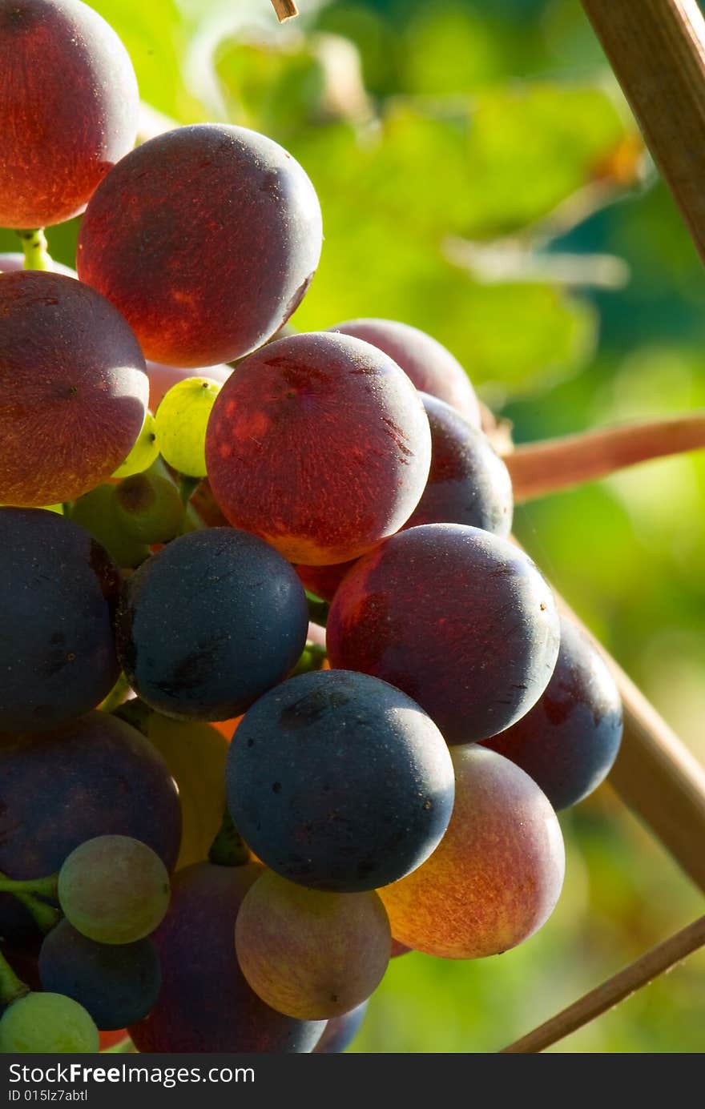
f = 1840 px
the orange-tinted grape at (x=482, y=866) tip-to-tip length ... 0.015 meters.
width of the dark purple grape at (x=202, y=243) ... 0.017 meters.
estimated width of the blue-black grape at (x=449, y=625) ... 0.016 meters.
